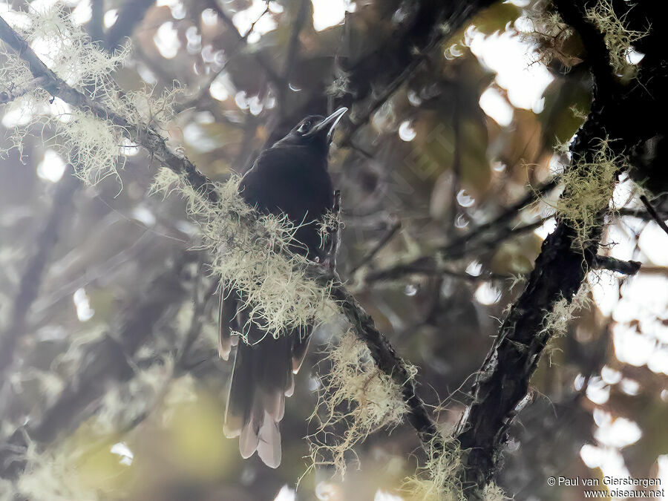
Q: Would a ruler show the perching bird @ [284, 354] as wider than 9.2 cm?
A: no
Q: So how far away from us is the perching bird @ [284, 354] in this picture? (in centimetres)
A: 35.2 cm
